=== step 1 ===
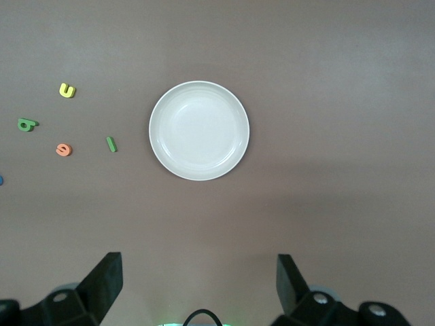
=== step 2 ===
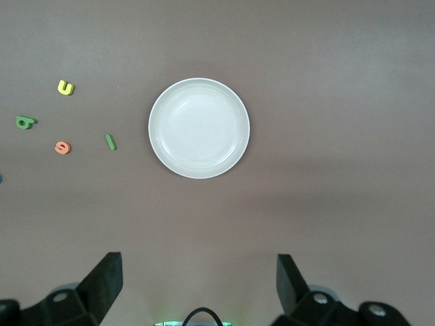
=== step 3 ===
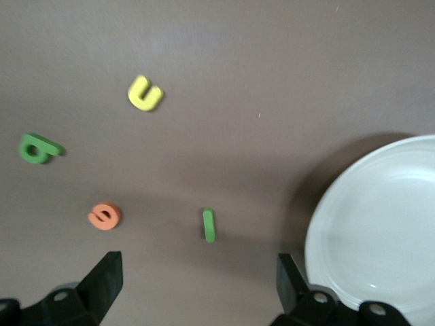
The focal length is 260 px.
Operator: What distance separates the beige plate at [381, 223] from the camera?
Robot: 9.7 inches
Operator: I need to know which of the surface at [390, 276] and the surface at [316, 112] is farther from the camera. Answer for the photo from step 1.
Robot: The surface at [390, 276]
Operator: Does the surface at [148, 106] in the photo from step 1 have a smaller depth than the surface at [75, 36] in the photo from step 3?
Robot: No
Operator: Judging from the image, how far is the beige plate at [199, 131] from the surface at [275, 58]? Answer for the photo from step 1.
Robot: 8.3 inches
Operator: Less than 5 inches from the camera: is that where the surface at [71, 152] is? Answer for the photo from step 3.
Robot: No
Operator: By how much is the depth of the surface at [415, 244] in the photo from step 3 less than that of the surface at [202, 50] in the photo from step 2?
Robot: 10.0 inches
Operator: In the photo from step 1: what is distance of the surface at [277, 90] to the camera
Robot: 21.0 inches
